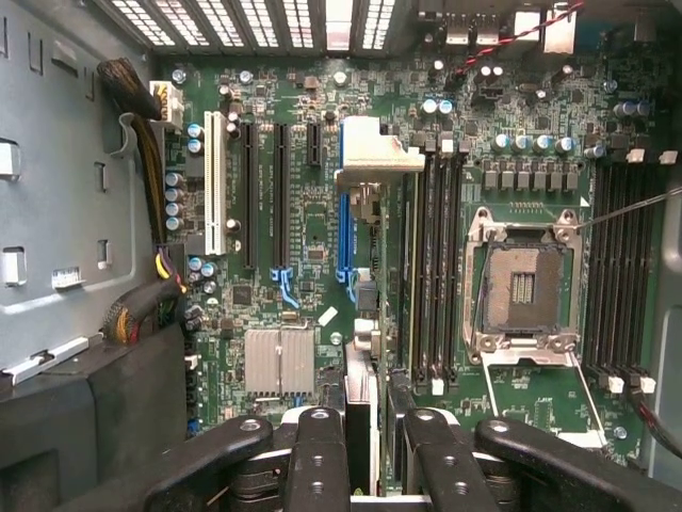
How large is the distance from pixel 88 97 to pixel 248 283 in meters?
0.13

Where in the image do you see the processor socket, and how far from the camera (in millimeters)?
(521, 282), 272 millimeters

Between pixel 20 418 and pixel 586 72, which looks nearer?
pixel 20 418

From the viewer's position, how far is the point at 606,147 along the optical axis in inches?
10.43

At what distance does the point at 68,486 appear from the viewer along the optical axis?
0.504 ft

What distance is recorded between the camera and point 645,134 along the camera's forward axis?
266 millimetres

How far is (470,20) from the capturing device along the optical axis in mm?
246

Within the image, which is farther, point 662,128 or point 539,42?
point 662,128

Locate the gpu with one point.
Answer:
[364,351]

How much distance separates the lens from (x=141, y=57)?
24.6cm

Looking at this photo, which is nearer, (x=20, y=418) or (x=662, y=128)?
(x=20, y=418)

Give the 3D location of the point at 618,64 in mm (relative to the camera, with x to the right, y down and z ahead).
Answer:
(176, -124, 262)

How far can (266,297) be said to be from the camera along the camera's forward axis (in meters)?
0.27

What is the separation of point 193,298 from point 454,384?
0.583 ft

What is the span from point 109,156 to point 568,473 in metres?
0.23

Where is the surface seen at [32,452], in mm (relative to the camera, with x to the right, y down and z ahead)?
(-106, 66, 143)

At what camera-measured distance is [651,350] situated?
0.28 metres

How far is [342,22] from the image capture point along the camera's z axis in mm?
218

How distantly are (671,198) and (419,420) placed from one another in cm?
26.4
